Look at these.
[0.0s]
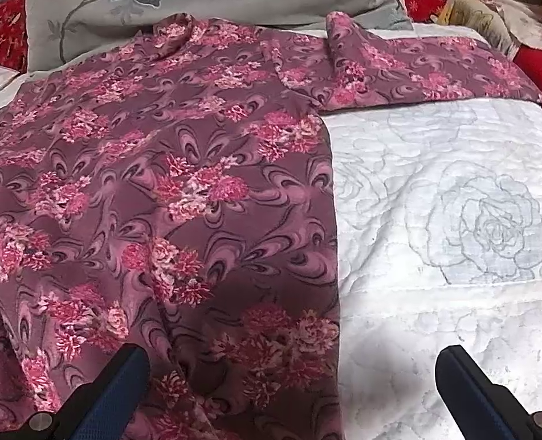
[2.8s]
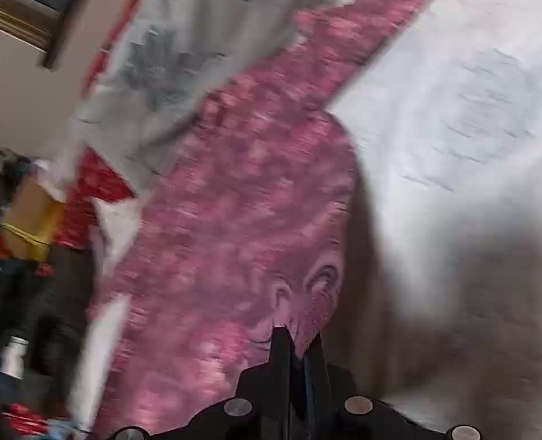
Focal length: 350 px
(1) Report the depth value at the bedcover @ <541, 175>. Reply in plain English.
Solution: The depth is 0.159 metres.
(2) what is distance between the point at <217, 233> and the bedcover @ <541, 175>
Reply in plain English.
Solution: Looks like 0.350 metres.
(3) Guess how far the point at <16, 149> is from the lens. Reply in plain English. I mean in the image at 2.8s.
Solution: I'd estimate 1.133 metres.
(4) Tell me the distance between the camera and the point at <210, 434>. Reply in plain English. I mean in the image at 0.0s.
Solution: Roughly 0.162 metres from the viewpoint.
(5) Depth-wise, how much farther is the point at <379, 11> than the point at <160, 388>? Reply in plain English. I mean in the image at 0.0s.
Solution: The point at <379, 11> is farther by 0.266 metres.
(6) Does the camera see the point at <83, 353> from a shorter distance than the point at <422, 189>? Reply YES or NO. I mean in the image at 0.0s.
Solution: YES
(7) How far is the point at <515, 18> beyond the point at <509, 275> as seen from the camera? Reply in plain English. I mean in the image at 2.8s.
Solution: Close to 0.037 metres.
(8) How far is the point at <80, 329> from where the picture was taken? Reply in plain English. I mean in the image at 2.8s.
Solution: It's about 0.806 metres away.
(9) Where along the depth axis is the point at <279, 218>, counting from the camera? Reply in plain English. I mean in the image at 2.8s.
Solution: 0.337 metres.
